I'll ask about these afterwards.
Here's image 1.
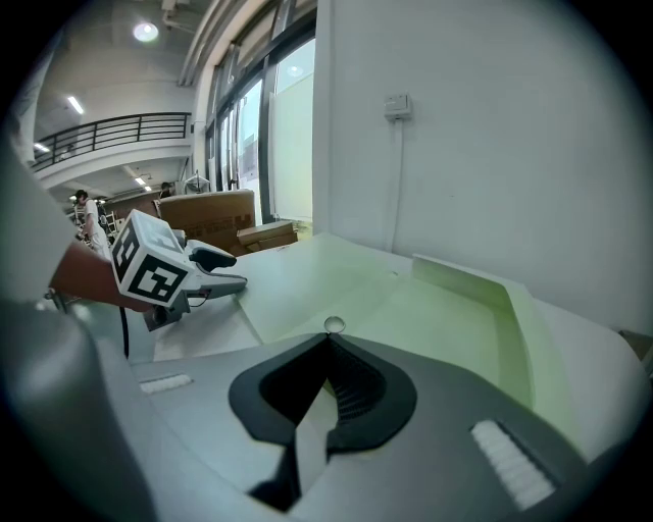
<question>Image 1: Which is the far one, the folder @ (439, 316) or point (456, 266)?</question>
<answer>Point (456, 266).</answer>
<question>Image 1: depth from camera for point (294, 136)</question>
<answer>Around 104.5 centimetres.</answer>
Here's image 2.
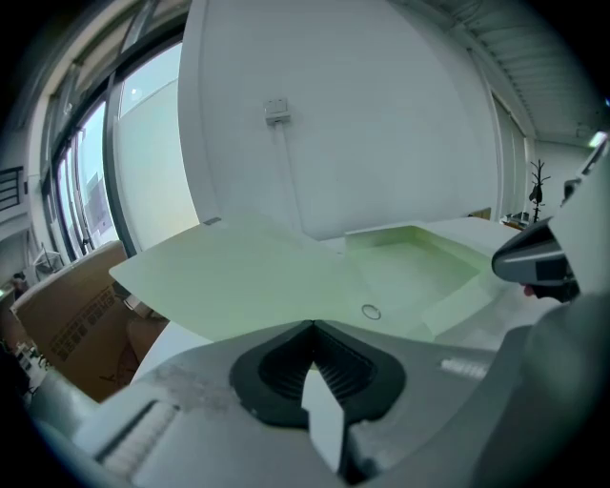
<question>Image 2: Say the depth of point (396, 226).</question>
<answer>Around 35.7 centimetres.</answer>
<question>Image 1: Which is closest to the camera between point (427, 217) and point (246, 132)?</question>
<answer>Point (427, 217).</answer>
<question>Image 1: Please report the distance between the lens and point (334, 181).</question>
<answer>Around 60.2 centimetres.</answer>
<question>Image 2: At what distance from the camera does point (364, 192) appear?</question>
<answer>Around 53.1 centimetres.</answer>
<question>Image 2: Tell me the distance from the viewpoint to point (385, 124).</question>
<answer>Around 44.4 centimetres.</answer>
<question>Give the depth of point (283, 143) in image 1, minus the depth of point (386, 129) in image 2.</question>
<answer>69.0 centimetres.</answer>
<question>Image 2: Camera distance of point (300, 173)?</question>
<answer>Around 48.3 centimetres.</answer>
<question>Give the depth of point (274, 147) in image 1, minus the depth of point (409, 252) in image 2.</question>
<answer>89.9 centimetres.</answer>
